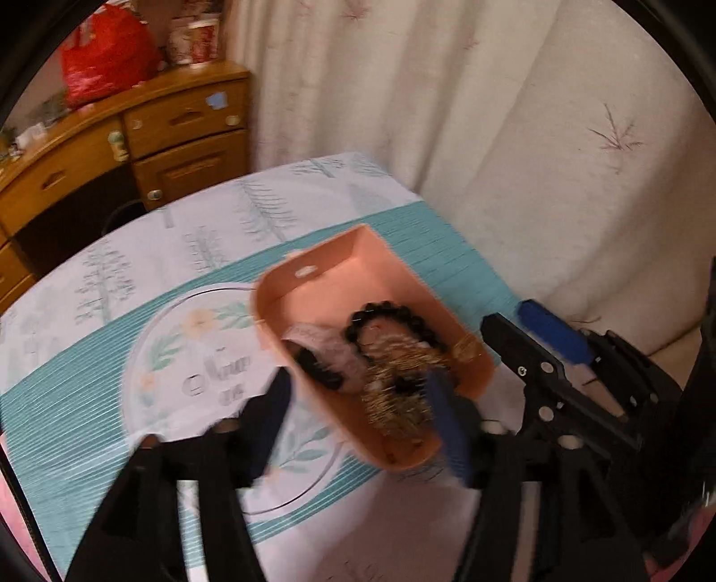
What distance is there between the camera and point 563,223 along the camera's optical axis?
8.85 inches

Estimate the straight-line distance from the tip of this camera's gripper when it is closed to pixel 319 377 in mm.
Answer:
76

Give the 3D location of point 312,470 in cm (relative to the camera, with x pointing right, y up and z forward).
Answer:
(-3.3, -12.5, 17.8)

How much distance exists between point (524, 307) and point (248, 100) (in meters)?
0.798

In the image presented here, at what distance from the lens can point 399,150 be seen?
1.216ft

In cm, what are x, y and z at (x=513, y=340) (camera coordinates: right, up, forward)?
(8.0, -1.9, 12.5)

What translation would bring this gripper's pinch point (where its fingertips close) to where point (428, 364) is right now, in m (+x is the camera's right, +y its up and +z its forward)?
(0.055, -0.012, 0.075)

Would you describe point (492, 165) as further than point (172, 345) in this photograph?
Yes

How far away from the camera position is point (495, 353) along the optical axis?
26.6cm

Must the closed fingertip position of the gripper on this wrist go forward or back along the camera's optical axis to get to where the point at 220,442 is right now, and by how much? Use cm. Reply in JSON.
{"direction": "back", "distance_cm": 6.5}

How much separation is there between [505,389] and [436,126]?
0.347m

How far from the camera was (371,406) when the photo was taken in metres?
0.180

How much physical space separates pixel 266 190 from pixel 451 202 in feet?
0.823

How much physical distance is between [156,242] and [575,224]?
18.00 inches

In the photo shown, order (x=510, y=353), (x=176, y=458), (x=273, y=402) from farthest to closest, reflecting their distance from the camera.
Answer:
(x=510, y=353) > (x=273, y=402) > (x=176, y=458)

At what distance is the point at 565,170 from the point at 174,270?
1.334 feet

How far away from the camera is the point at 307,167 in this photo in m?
0.365

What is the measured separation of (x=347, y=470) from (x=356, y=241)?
7.97 inches

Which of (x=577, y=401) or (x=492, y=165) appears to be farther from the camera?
(x=492, y=165)

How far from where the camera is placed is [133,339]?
190 mm

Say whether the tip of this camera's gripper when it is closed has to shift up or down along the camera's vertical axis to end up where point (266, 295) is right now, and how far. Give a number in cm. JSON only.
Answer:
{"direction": "up", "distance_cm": 4.1}

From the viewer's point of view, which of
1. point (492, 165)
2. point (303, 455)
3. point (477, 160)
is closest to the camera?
point (303, 455)

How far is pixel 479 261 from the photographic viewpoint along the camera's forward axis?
33.7 centimetres

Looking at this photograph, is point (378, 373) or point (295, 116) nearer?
point (378, 373)

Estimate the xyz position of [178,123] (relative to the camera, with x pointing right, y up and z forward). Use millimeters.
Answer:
(-457, 463, 483)

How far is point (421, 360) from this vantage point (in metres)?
0.205

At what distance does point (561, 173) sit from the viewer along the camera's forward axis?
196 mm
